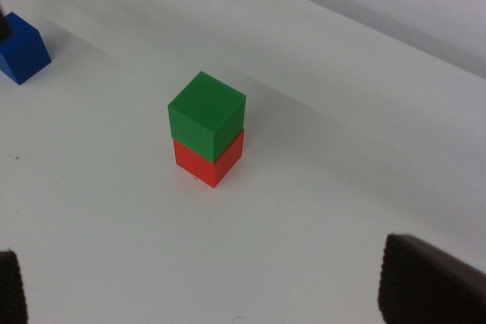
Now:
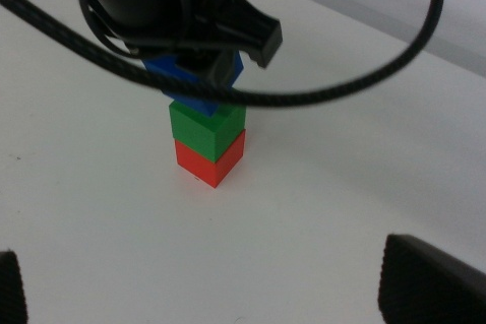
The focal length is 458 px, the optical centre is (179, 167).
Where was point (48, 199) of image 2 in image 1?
[47, 199]
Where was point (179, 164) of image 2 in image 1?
[178, 164]
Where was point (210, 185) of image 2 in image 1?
[209, 185]
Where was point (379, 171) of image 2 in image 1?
[377, 171]
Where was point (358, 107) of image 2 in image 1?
[356, 107]
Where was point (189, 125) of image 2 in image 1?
[188, 125]
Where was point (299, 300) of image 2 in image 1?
[298, 299]
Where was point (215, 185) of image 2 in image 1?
[213, 185]
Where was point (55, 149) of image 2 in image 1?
[54, 149]
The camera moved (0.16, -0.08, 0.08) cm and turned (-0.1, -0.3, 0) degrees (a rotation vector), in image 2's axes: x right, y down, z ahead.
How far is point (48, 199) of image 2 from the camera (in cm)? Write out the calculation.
Match in image 1: (47, 199)
Lens distortion: small
With the camera's turn undone = (47, 199) rotated by (0.1, 0.3, 0) degrees = (50, 198)
Parallax in x = 50 - 48 = 2 px, too small to triangulate
Depth by eye ≈ 46.6 cm
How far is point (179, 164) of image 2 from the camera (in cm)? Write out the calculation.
Match in image 1: (178, 164)
Lens distortion: small
With the camera's turn undone = (178, 164) rotated by (0.1, 0.3, 0) degrees = (180, 163)
Parallax in x = 180 - 179 = 1 px, too small to triangulate
Depth by eye ≈ 47.5 cm
